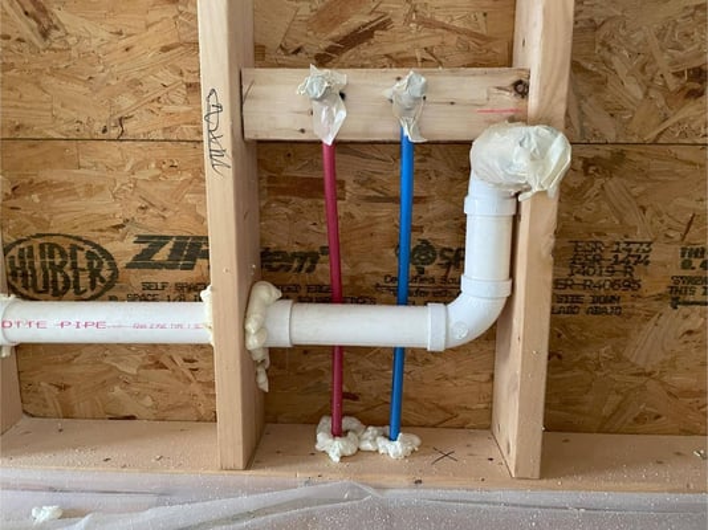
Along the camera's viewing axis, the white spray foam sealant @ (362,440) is 1.4 m out.
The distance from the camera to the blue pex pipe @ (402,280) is 1.4 m.
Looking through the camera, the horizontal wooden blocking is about 1.3 m away.
